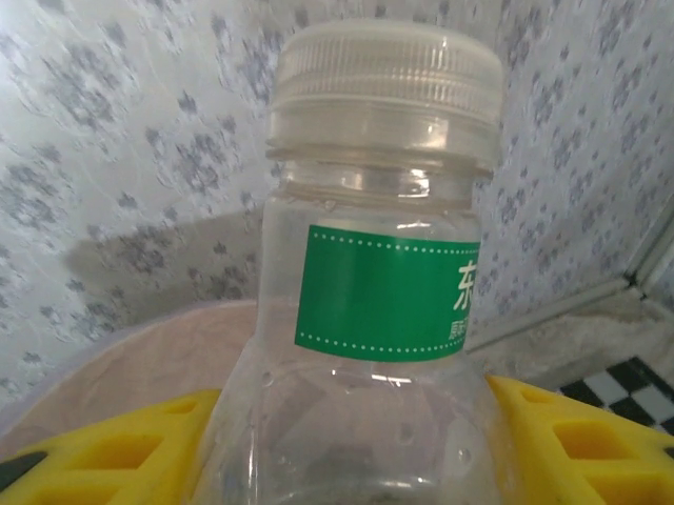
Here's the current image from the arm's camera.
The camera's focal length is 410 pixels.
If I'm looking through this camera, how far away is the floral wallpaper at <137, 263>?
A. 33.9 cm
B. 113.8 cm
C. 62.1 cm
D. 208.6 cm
A. 33.9 cm
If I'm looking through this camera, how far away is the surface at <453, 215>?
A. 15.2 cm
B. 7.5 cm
B. 7.5 cm
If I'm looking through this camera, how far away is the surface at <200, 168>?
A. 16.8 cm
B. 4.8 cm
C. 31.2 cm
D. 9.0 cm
C. 31.2 cm
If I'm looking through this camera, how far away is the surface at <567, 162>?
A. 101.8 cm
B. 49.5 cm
B. 49.5 cm
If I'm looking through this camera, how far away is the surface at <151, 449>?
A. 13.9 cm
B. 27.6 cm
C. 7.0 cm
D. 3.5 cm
C. 7.0 cm
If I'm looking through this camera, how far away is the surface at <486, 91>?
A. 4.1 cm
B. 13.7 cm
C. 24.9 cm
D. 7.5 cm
D. 7.5 cm
